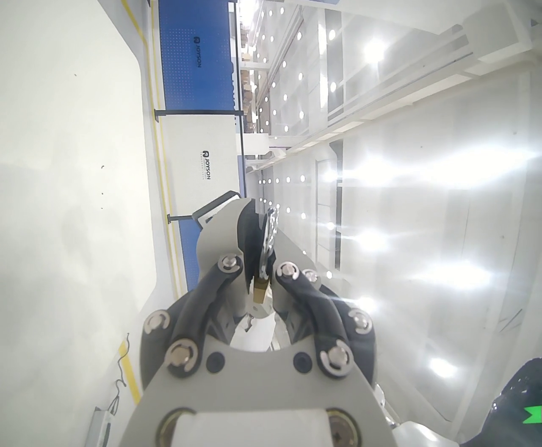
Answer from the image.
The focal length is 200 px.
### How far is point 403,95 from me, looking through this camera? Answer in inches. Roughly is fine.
Its depth is about 136 in.

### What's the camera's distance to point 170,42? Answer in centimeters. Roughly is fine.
That's 246 cm.

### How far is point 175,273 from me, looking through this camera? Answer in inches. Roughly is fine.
Looks like 127 in.

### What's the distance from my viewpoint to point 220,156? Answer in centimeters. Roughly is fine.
It's 289 cm away.

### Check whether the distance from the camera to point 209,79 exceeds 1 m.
yep

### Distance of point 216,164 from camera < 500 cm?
yep

